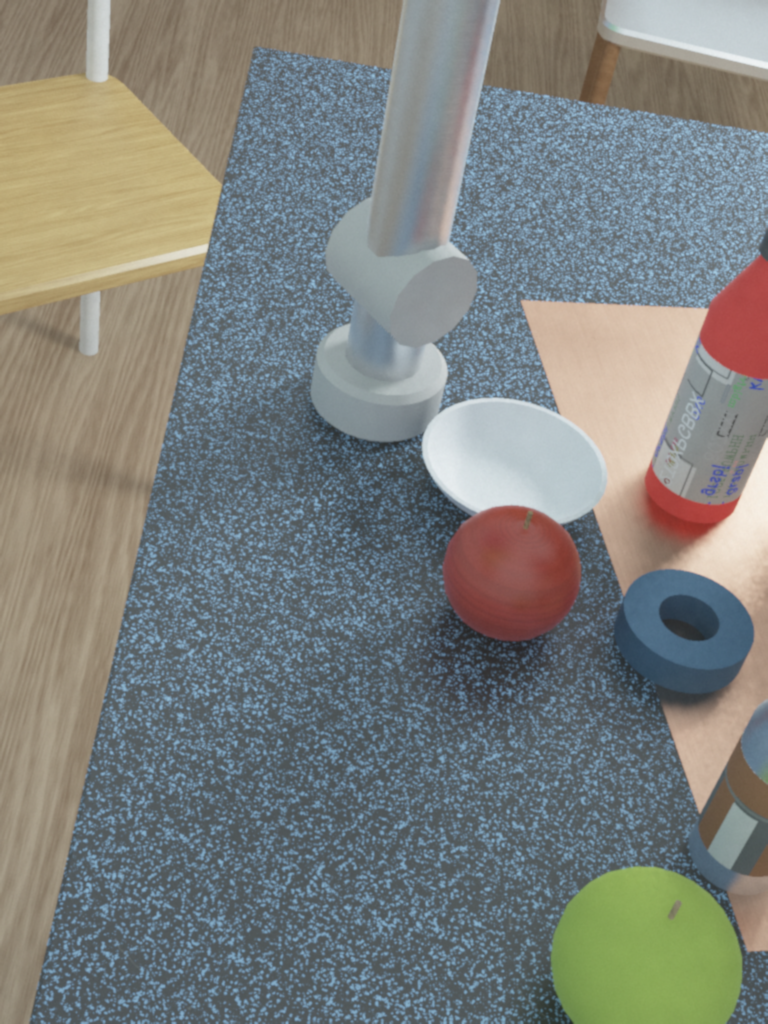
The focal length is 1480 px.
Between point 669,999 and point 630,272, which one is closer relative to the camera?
point 669,999

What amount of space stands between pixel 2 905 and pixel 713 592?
3.508ft

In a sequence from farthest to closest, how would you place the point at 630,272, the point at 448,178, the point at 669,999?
the point at 630,272, the point at 448,178, the point at 669,999

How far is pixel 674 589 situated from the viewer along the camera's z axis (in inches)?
30.46

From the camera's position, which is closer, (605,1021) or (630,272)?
(605,1021)

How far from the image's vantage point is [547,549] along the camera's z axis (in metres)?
0.718

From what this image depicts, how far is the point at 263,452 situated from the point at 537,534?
0.601ft

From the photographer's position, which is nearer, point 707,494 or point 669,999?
point 669,999

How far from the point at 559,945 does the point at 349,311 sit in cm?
47.0

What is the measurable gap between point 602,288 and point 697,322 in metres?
0.068

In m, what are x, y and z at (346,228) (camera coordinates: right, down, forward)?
(-0.020, -0.153, 0.800)

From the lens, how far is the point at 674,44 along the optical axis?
2341mm

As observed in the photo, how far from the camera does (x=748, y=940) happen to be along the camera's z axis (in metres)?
0.649

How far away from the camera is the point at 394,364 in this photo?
0.828 meters

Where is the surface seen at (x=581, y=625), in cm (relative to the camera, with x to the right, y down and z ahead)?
(10.3, 5.9, 77.1)

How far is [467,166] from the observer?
1.091 metres

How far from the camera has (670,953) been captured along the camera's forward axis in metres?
0.560

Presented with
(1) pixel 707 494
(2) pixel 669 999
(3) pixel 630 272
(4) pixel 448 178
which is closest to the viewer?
(2) pixel 669 999

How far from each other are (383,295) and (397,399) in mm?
70

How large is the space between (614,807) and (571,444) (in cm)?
23.7

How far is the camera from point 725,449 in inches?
31.72

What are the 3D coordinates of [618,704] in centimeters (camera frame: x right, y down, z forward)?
(11.6, 9.6, 73.6)

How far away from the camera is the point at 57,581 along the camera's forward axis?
193.3 centimetres
